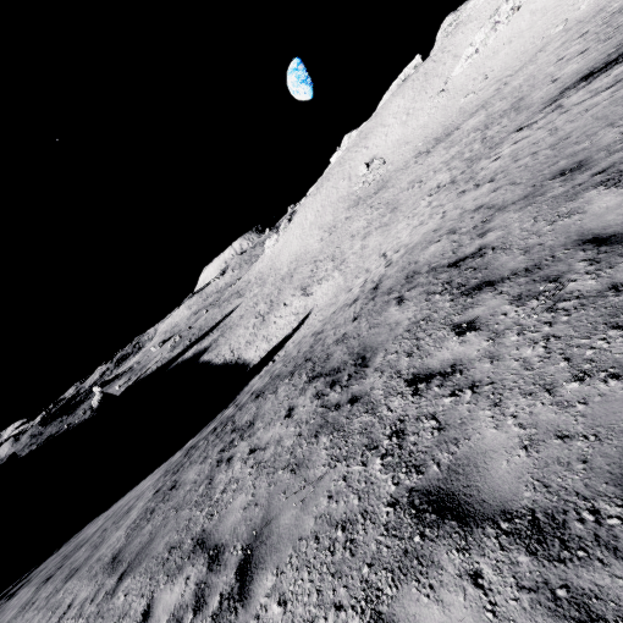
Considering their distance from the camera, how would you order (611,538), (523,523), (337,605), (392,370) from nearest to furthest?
(611,538) → (523,523) → (337,605) → (392,370)

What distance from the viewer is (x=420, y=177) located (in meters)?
38.3

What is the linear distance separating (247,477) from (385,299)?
5.83 metres

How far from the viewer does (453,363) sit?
4.96 metres

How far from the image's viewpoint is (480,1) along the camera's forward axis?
207 feet

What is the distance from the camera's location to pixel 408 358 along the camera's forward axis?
6.09m

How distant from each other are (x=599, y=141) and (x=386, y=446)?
8.39 meters

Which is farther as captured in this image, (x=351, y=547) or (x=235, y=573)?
(x=235, y=573)

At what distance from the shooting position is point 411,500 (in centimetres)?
349

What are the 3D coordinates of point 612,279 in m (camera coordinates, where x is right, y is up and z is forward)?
(3.20, 0.34, 4.19)

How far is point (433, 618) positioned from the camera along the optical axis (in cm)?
247

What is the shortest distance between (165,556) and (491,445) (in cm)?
570

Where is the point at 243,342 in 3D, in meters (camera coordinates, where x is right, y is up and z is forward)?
(-8.82, -4.14, 50.75)

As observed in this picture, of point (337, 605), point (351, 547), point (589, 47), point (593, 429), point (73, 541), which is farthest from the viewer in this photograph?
point (589, 47)

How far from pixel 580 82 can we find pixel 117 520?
83.6ft

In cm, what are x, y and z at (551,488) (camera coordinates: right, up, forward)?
(166, -122, 267)

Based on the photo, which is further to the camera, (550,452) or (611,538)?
(550,452)

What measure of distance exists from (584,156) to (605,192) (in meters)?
2.92

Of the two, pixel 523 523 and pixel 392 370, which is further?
pixel 392 370

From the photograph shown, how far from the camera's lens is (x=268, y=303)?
57.0 metres

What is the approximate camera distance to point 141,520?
952 cm

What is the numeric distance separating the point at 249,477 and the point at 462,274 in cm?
538

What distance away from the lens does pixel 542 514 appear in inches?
100
